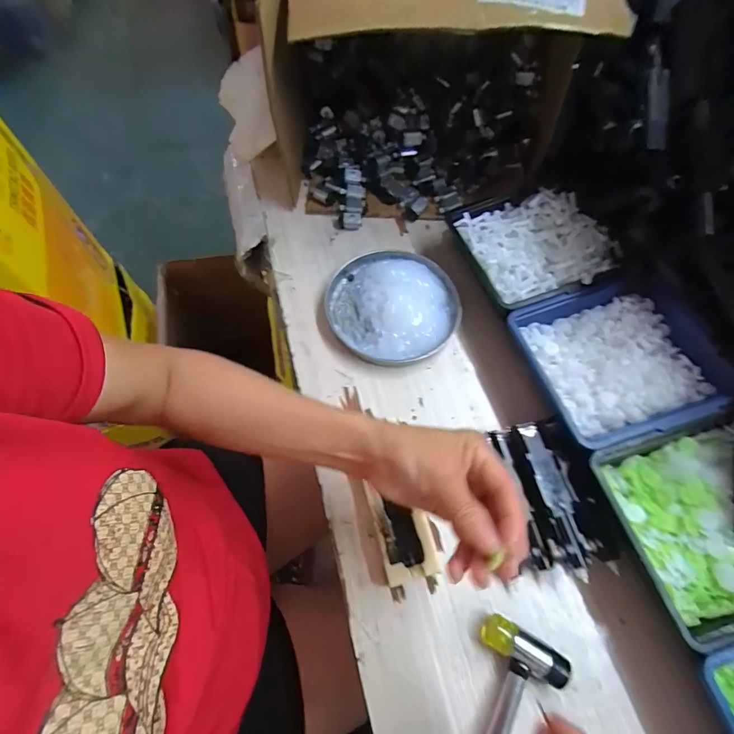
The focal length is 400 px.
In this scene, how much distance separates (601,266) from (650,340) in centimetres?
8.7

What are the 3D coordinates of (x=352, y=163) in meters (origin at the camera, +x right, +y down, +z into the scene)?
(-0.019, -0.259, 0.505)

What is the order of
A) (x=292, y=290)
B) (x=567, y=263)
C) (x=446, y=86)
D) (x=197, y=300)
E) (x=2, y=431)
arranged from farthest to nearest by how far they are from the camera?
(x=197, y=300) > (x=446, y=86) > (x=292, y=290) > (x=567, y=263) > (x=2, y=431)

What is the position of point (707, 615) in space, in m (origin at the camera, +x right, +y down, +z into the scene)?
(0.249, 0.182, 0.289)

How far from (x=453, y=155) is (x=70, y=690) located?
2.008ft

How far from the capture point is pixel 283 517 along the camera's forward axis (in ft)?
1.65

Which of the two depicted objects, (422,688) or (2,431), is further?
(422,688)

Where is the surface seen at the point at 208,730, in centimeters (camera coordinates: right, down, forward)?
(-12.2, 28.1, 30.6)

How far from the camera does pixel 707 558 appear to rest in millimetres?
310

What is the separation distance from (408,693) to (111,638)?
0.22 meters

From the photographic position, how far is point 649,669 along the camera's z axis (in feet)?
1.04

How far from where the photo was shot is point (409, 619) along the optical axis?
0.33m

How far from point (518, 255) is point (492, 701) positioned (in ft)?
1.30

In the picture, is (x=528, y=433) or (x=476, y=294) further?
(x=476, y=294)

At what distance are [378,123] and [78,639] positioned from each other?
55.9cm

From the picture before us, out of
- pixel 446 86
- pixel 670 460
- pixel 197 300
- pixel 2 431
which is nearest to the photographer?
pixel 2 431

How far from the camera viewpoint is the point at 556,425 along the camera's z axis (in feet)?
1.17

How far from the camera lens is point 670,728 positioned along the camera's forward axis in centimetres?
29.9

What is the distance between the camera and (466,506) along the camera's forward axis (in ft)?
0.78

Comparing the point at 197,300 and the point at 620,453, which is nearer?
the point at 620,453

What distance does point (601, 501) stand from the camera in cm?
33.7

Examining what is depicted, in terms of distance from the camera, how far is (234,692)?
0.32m

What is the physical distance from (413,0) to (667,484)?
45.6cm
